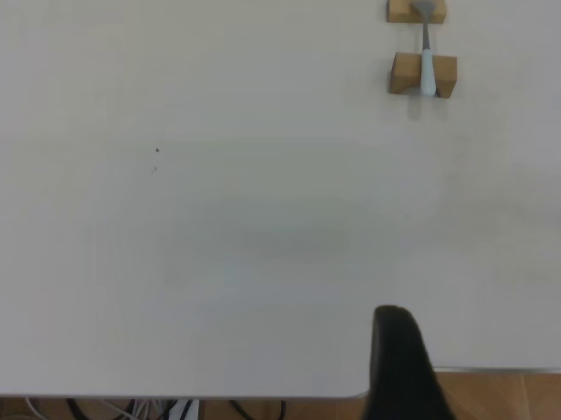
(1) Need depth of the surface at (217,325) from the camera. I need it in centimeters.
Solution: That's 47.4cm.
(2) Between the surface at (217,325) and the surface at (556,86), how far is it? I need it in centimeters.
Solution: It's about 41.7cm.
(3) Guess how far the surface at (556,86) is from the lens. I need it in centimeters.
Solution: 57.7cm from the camera.
